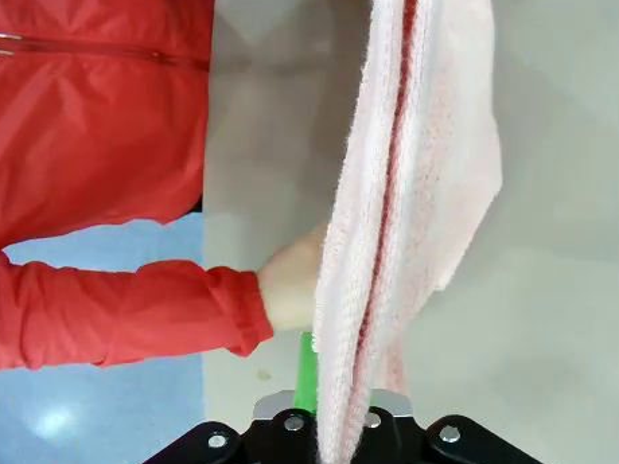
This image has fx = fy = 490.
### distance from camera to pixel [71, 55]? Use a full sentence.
In this image, the depth of pixel [71, 55] is roughly 16.4 inches.

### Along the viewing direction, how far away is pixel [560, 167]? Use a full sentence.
The estimated depth of pixel [560, 167] from the camera is 18.4 inches.

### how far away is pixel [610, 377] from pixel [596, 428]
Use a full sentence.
The straight-line distance between pixel [596, 428] and pixel [610, 377] is 2.7 inches.

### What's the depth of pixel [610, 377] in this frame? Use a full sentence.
In this image, the depth of pixel [610, 377] is roughly 18.4 inches.

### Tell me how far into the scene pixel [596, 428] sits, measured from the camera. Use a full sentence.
Measured from the camera, pixel [596, 428] is 18.9 inches away.

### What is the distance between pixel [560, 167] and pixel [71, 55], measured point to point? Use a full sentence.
Taking depth into account, pixel [560, 167] and pixel [71, 55] are 20.1 inches apart.

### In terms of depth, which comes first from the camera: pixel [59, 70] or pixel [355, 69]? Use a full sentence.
Out of pixel [59, 70] and pixel [355, 69], closest to the camera is pixel [59, 70].

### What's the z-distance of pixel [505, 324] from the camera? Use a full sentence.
The photo places pixel [505, 324] at a depth of 20.2 inches.

